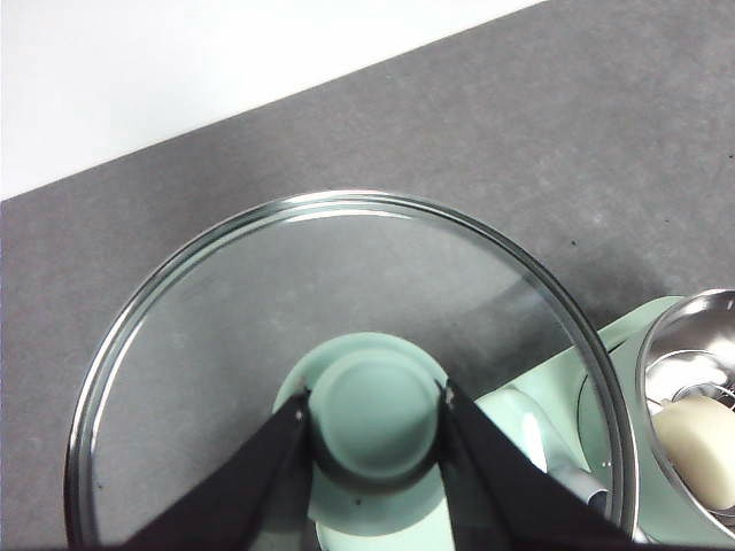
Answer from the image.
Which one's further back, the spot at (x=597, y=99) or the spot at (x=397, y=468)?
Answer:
the spot at (x=597, y=99)
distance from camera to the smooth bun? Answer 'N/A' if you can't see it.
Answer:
33.7 cm
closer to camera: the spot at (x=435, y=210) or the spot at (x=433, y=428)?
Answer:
the spot at (x=433, y=428)
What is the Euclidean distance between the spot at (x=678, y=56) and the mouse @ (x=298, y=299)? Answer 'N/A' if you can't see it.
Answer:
N/A
